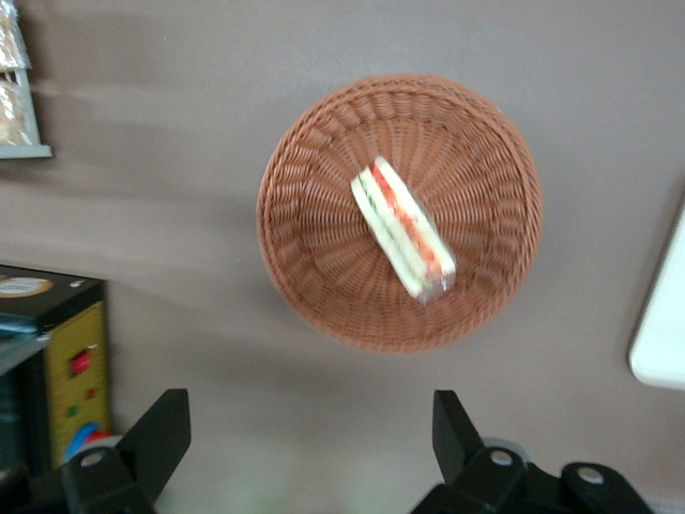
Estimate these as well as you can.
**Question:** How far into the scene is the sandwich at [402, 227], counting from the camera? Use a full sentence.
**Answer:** The distance between the camera and the sandwich at [402, 227] comes out to 39.2cm.

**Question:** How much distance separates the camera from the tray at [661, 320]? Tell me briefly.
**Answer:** The depth at the tray at [661, 320] is 50.1cm.

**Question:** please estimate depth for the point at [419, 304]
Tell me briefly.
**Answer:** The depth at the point at [419, 304] is 49.4cm.

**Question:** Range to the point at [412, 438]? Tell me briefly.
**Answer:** The point at [412, 438] sits 57.1cm from the camera.

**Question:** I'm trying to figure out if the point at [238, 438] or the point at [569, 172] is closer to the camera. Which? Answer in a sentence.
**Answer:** Of the point at [238, 438] and the point at [569, 172], the lower depth value goes to the point at [569, 172].

